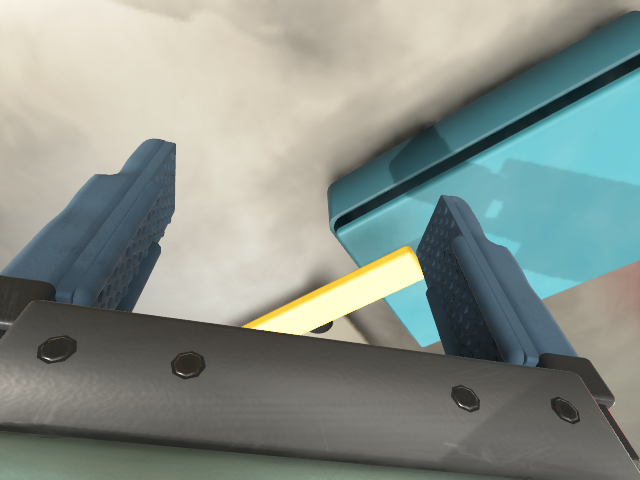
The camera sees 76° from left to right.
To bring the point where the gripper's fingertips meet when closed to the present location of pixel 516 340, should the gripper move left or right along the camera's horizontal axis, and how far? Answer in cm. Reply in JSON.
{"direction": "right", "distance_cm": 5.0}

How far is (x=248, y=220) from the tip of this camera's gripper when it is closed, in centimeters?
17.7

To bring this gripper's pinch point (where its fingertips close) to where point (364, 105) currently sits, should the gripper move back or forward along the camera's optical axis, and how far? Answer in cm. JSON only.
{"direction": "forward", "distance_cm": 11.9}

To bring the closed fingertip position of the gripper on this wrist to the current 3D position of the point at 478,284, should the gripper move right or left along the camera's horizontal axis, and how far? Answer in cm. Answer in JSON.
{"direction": "right", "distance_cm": 4.8}

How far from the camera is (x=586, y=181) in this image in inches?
9.32

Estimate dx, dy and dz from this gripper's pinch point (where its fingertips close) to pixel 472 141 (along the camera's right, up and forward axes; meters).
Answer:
(0.092, 0.043, 0.082)

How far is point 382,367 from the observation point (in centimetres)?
6.7

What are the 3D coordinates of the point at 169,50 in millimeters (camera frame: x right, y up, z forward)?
(-92, 116, 250)

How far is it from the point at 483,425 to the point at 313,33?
0.240m

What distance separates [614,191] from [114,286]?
267 millimetres

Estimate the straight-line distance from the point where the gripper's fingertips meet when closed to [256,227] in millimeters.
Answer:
179

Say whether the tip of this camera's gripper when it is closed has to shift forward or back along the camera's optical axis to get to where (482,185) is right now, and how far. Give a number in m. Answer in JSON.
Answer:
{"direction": "forward", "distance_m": 0.084}

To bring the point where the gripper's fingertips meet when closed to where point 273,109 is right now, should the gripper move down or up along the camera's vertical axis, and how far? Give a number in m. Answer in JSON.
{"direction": "up", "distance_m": 0.073}

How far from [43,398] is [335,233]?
225 mm

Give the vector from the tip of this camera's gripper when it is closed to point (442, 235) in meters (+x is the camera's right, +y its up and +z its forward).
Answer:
(0.048, -0.012, -0.008)

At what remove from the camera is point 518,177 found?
234 mm

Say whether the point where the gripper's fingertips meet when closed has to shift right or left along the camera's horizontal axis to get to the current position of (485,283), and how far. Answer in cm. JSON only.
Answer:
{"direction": "right", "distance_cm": 5.0}

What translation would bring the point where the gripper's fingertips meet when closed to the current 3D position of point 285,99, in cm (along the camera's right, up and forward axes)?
(-1.8, 7.8, 11.6)

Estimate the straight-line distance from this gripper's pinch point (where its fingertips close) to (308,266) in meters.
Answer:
0.201

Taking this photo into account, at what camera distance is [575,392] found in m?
0.072
